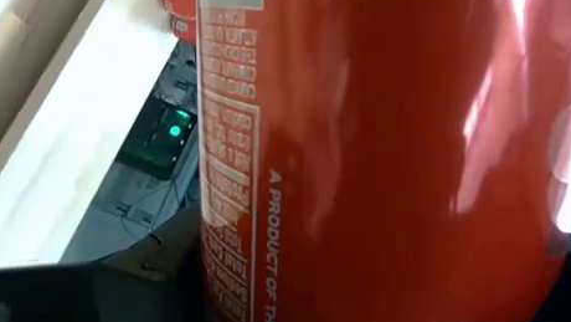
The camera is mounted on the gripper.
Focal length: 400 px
Depth reading at pixel (343, 241)?
[A] 5.9cm
[B] 12.4cm
[C] 25.9cm
Answer: [A]
I'd like the distance from the camera to pixel (305, 116).
[A] 5.6cm
[B] 10.4cm
Answer: [A]
Next: pixel (112, 110) or pixel (253, 204), which is closer to the camera?
[A] pixel (112, 110)
[B] pixel (253, 204)
Answer: [B]
Estimate how far from the lens pixel (418, 317) is.
[A] 6.0cm
[B] 11.7cm
[C] 45.0cm
[D] 23.0cm
Answer: [A]
Find the distance between pixel (257, 142) and the camera.
[A] 6.1cm
[B] 3.3cm
Answer: [A]
depth from camera for pixel (515, 62)
[A] 2.4cm
[B] 5.2cm
[C] 11.3cm
Answer: [B]
